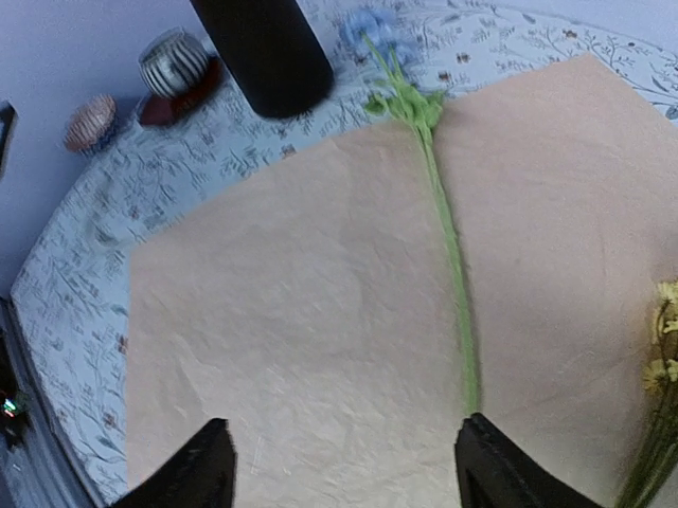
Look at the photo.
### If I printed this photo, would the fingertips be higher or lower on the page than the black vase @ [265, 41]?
lower

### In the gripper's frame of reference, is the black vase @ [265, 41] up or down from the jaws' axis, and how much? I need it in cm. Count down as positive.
-13.8

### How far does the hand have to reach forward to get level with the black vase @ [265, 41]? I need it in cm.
27.0

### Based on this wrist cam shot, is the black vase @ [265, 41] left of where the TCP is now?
yes

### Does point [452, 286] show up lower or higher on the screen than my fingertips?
higher

